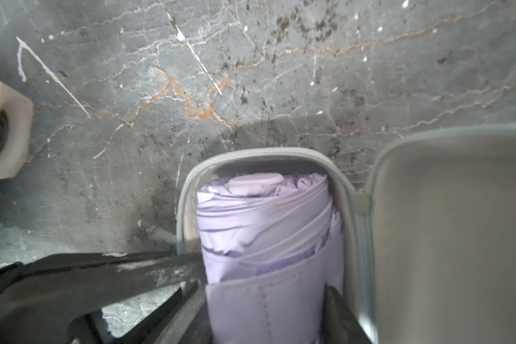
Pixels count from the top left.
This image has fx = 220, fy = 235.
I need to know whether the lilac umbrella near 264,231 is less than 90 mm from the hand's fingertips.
yes
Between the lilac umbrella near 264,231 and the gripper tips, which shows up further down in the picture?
the gripper tips
